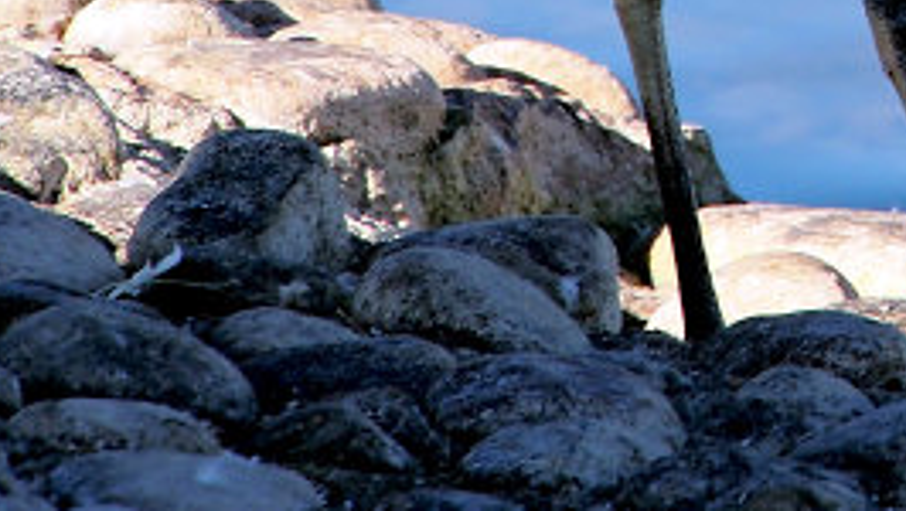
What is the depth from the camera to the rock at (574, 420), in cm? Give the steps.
Opposite edges: (438, 428), (680, 417)
Real size across the line of sight ≈ 27.4 cm
Apparent size = √((680 − 438)² + (428 − 417)²) = 242 px
Focal length ≈ 8390 px
Distance from the camera = focal length × real size ÷ apparent size = 8390 × 27.4 ÷ 242 = 949.9 cm
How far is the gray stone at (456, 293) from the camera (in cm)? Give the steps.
Opposite edges: (353, 291), (589, 338)
Real size across the line of sight ≈ 29.3 cm
Apparent size = √((589 − 353)² + (338 − 291)²) = 241 px
Distance from the camera = focal length × real size ÷ apparent size = 8390 × 29.3 ÷ 241 = 1020.0 cm
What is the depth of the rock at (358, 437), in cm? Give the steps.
Opposite edges: (254, 436), (437, 436)
Real size across the line of sight ≈ 20.2 cm
Apparent size = 437 − 254 = 183 px
Distance from the camera = focal length × real size ÷ apparent size = 8390 × 20.2 ÷ 183 = 926.1 cm
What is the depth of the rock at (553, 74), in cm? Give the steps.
Opposite edges: (471, 46), (637, 120)
Real size across the line of sight ≈ 28.7 cm
Apparent size = √((637 − 471)² + (120 − 46)²) = 182 px
Distance from the camera = focal length × real size ÷ apparent size = 8390 × 28.7 ÷ 182 = 1323.0 cm
